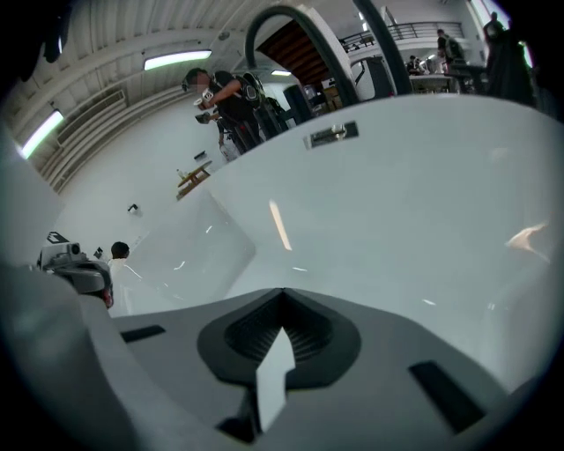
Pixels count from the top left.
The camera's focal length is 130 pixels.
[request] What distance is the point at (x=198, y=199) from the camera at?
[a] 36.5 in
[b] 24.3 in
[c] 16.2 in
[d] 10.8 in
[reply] [b] 24.3 in
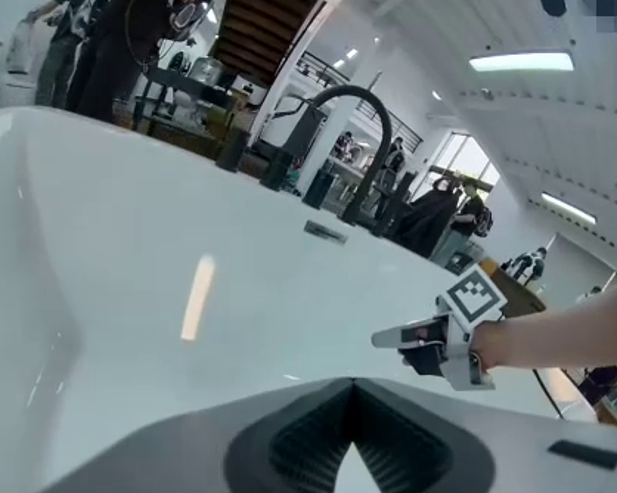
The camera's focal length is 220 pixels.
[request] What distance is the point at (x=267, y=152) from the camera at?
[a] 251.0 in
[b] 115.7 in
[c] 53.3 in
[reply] [b] 115.7 in
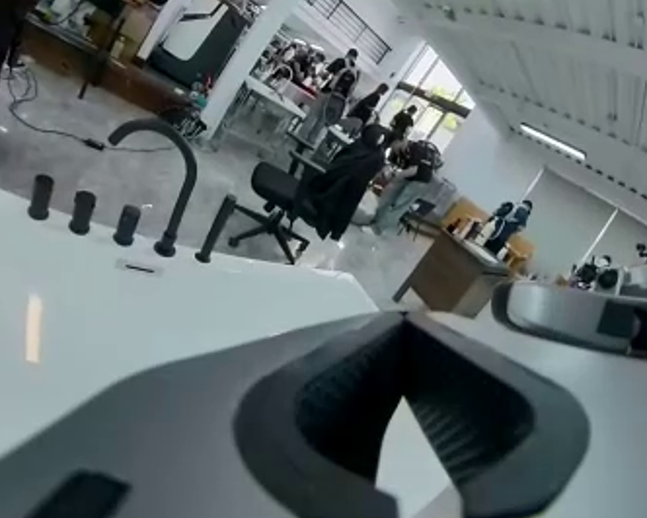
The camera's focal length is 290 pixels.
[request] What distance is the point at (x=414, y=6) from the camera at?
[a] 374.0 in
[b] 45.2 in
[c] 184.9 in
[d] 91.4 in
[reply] [d] 91.4 in
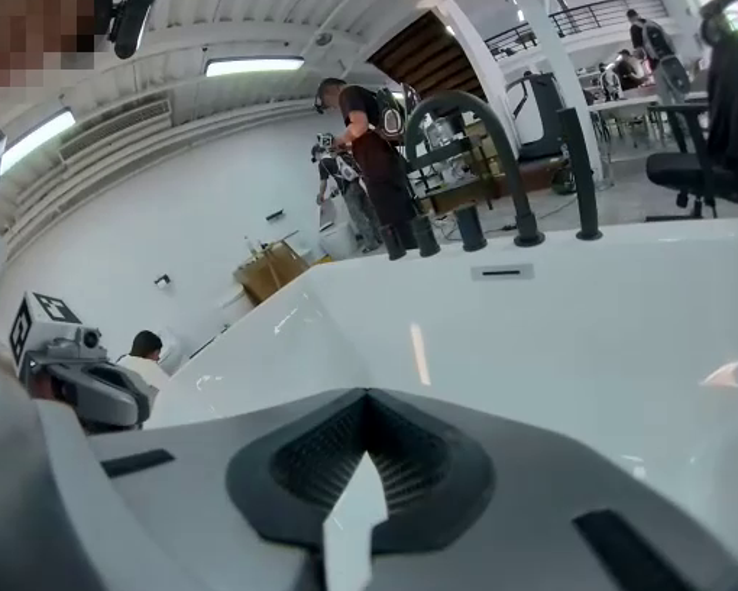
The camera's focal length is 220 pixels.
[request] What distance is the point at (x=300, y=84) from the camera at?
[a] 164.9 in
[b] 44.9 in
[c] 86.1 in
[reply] [c] 86.1 in
